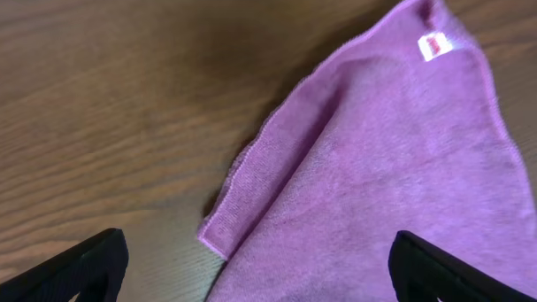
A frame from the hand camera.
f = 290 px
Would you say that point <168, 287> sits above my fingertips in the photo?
no
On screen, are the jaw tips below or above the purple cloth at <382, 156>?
below
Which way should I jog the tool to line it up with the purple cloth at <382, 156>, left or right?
right
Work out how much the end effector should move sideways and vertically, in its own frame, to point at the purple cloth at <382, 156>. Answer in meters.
0.111 to the right / 0.049 down
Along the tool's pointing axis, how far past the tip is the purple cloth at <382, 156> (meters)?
0.150
